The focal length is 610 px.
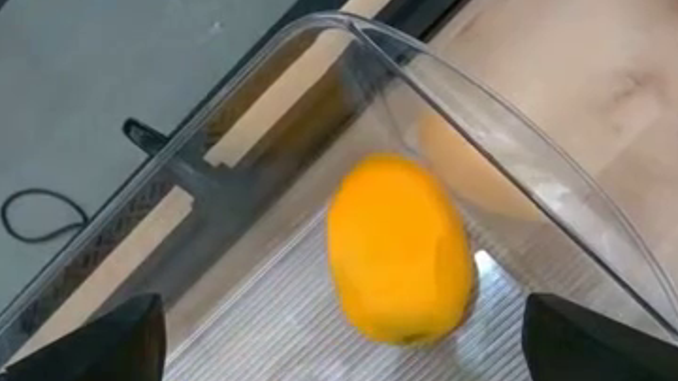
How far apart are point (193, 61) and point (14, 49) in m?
0.540

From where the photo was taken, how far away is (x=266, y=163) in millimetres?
285

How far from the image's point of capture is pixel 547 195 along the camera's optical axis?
0.169 m

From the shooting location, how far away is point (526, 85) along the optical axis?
277 mm

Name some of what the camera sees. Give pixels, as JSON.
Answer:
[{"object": "clear basket", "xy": [565, 232]}]

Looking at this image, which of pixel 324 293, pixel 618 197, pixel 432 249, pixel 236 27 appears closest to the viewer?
pixel 432 249

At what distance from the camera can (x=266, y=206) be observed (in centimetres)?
29.4

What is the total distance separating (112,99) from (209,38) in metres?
0.274

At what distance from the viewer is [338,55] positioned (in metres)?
0.275

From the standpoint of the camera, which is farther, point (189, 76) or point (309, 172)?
point (189, 76)

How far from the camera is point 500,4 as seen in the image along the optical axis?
289 mm

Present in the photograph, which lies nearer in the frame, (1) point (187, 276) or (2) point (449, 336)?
(2) point (449, 336)

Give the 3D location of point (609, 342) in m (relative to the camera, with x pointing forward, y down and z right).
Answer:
(0.085, 0.021, 0.037)

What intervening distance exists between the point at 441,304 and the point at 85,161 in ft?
4.318

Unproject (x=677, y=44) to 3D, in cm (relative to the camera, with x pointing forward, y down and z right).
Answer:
(26.5, -6.0, 13.8)

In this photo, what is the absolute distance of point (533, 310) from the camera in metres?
0.105

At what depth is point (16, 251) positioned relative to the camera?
1379 mm

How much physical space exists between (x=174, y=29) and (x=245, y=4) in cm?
18.0
